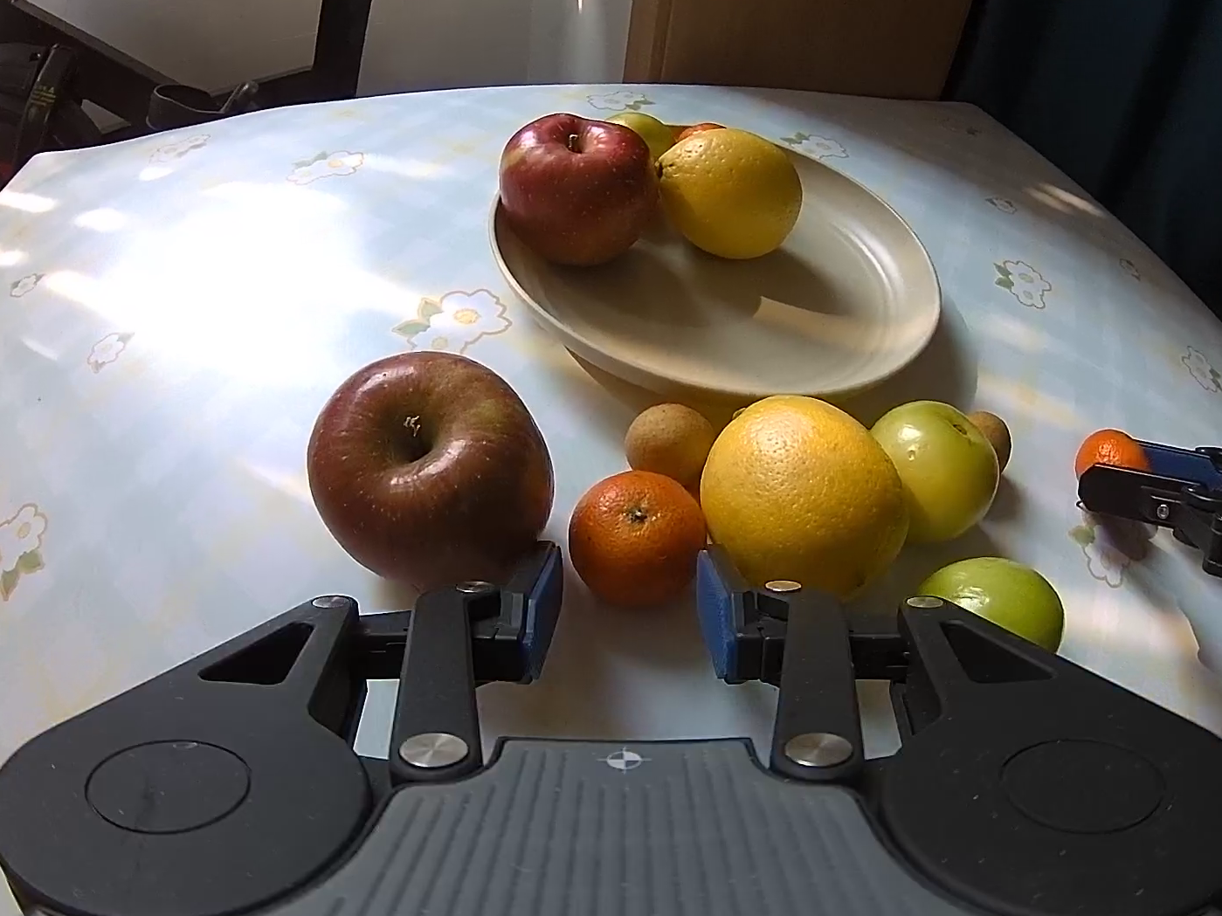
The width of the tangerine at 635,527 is 4 cm.
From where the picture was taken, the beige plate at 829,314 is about 28 cm away.
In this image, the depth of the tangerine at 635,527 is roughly 17 cm.
